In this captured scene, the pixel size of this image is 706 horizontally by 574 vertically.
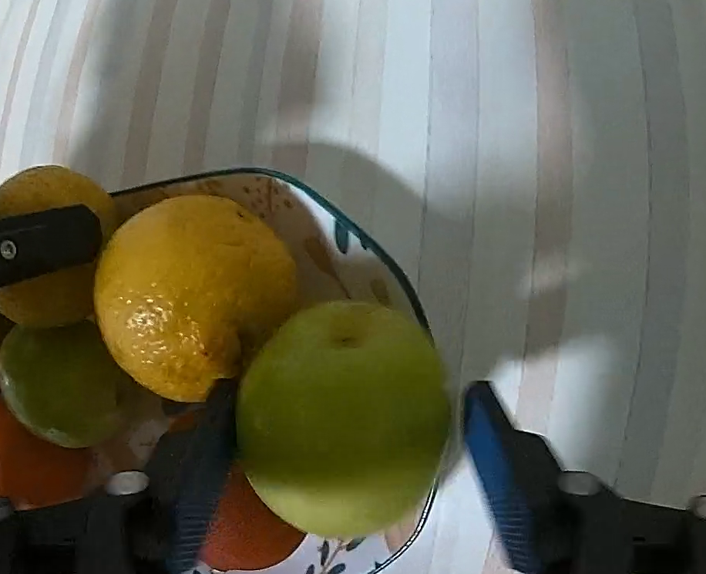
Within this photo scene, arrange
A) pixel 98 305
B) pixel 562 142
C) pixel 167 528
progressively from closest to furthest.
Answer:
pixel 167 528, pixel 98 305, pixel 562 142

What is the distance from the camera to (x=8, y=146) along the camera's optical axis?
23.9 centimetres

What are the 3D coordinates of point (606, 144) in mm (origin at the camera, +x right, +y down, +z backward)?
(85, -47, -139)

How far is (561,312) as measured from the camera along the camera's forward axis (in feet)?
0.478

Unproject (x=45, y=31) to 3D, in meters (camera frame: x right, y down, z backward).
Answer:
(-0.201, -0.164, -0.230)

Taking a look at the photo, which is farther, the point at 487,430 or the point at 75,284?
the point at 75,284

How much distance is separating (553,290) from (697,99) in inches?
3.50

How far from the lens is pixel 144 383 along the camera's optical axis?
0.127m

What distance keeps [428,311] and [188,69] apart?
0.487 feet

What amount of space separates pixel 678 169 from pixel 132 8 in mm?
263

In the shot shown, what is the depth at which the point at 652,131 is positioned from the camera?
133 millimetres

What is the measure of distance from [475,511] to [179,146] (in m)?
0.189

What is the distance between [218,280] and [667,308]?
139 mm

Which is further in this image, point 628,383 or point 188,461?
point 628,383

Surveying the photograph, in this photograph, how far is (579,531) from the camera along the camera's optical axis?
0.065 meters

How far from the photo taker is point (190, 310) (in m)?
0.115

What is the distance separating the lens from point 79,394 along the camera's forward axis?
6.05 inches

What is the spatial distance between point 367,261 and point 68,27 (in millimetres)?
248

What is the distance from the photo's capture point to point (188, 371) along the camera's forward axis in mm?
119

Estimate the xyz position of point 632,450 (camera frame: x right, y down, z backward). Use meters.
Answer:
(0.096, 0.057, -0.137)

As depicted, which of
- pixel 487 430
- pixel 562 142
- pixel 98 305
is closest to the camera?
pixel 487 430

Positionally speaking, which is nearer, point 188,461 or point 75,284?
point 188,461

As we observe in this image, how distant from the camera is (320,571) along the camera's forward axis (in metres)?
0.149
